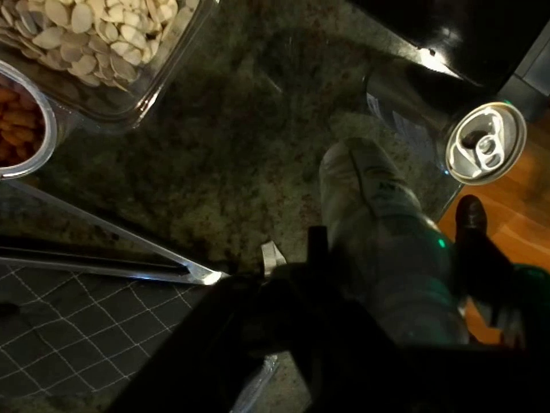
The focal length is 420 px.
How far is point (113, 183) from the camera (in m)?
0.374
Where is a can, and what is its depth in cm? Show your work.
Position in the image: (463, 128)
Opposite edges: (420, 155), (465, 80)
Size in the image = sqrt((465 - 420)**2 + (155 - 80)**2) = 87 px
Physical size ~ 5.8 cm
Depth = focal length * physical size / size in the image = 420 * 5.8 / 87 = 28.0 cm
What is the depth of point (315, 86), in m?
0.378
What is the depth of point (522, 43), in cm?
39.6
